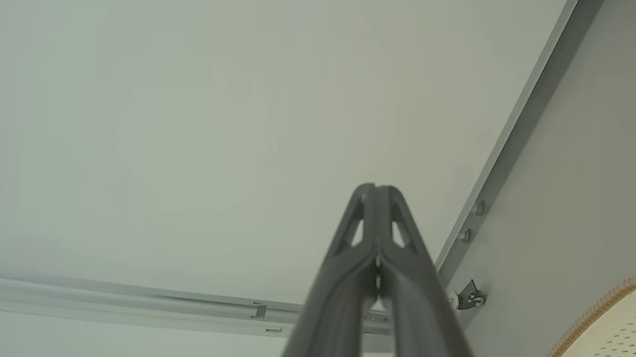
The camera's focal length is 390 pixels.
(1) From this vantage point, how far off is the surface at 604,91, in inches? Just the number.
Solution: 23.4
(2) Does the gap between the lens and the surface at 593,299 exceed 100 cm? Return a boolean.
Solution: False
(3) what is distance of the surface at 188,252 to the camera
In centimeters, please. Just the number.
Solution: 94.8
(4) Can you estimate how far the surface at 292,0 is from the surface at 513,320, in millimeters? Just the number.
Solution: 723
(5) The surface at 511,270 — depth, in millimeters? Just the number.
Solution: 773
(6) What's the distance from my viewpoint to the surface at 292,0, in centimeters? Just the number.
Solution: 63.7
